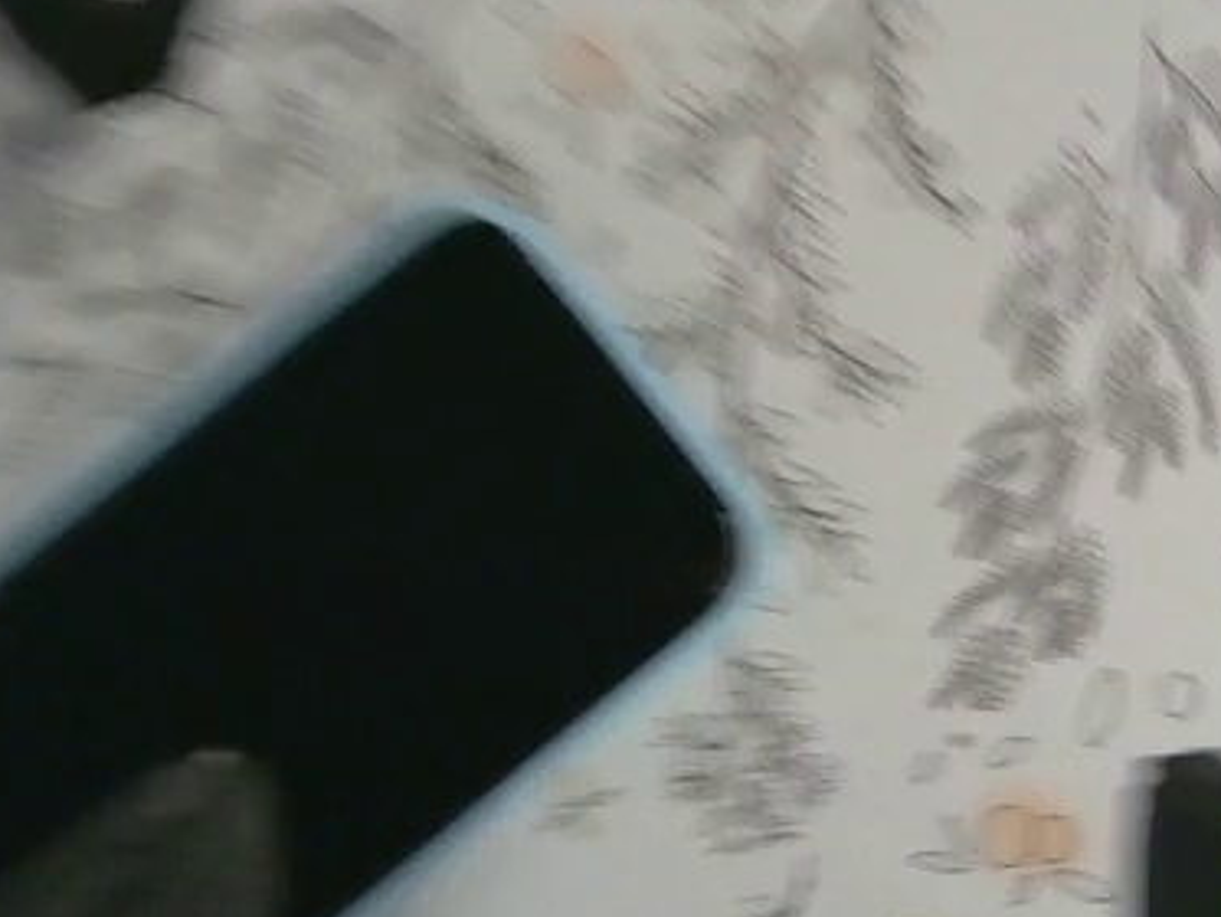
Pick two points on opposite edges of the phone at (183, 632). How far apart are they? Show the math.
True size ≈ 7.0 cm
Endpoints: (72, 502), (390, 873)
Apparent size = √((390 − 72)² + (873 − 502)²) = 489 px
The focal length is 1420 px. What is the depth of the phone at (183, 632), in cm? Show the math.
Distance = focal length × true size / apparent size = 1420 × 7.0 / 489 = 20.3 cm
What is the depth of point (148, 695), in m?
0.201
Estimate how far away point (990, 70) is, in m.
0.220
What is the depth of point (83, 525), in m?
0.204
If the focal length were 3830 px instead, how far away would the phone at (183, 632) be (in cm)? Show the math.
Distance = focal length × true size / apparent size = 3830 × 7.0 / 489 = 54.8 cm
